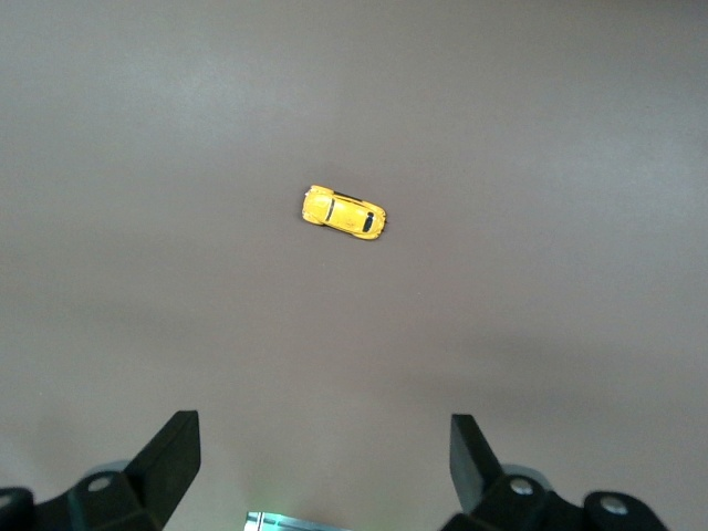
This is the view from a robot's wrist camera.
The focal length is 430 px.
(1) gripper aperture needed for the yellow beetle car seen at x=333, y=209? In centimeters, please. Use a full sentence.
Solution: The width across the yellow beetle car seen at x=333, y=209 works out to 4.5 centimeters.
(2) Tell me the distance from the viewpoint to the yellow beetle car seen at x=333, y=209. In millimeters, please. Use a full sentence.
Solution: The yellow beetle car seen at x=333, y=209 is at a depth of 538 millimeters.
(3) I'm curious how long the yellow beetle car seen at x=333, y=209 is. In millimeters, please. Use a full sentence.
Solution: The real-world length of the yellow beetle car seen at x=333, y=209 comes to approximately 106 millimeters.
